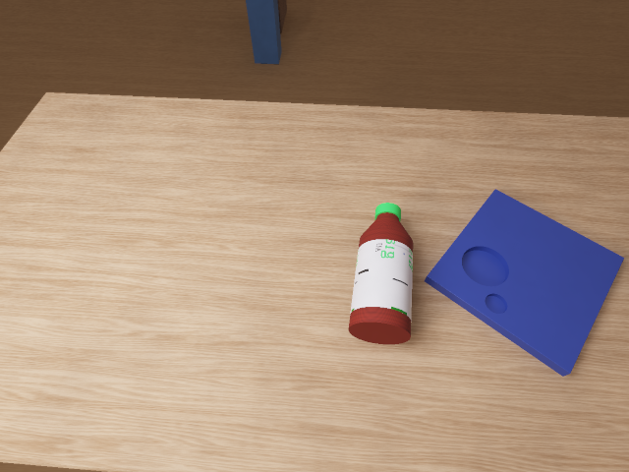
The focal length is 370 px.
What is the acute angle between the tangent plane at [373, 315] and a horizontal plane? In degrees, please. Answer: 18 deg.
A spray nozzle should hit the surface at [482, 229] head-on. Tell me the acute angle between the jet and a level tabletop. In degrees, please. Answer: 90 deg.
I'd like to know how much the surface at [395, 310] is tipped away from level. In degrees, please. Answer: 21 deg.
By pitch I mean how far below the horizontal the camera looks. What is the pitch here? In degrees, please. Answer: 56 deg.
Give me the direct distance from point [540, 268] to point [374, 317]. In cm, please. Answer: 21.6 centimeters.
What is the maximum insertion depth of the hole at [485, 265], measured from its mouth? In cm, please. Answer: 0.9 centimeters.
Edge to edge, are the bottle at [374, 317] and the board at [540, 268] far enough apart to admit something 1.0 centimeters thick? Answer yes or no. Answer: Yes.
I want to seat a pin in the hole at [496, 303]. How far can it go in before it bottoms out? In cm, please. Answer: 0.6 centimeters.
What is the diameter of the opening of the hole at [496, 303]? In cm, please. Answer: 2.3 centimeters.
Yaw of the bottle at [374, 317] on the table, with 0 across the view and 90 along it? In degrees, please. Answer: 80 deg.
